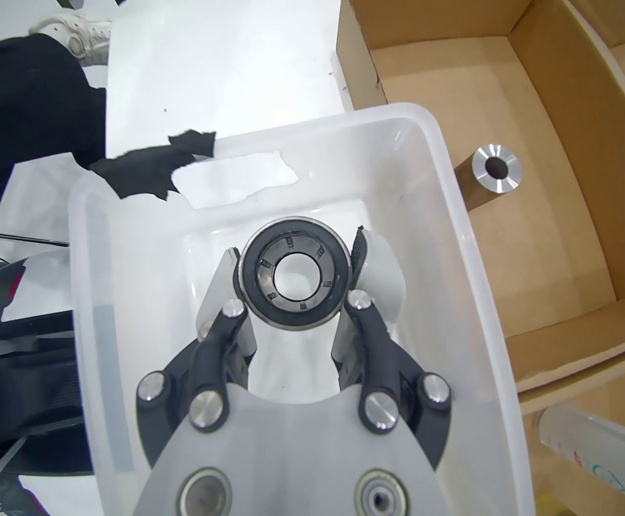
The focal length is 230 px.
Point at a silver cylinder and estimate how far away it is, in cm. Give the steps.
Location: (491, 172)
Opposite edges: (476, 150), (498, 196)
Apparent size = sqrt((498 - 476)^2 + (196 - 150)^2) = 51 px
Actual size ≈ 3.6 cm
Distance = focal length * actual size / apparent size = 230 * 3.6 / 51 = 16.2 cm
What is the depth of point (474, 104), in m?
0.220
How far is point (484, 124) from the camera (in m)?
0.215
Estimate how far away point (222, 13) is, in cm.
26.0
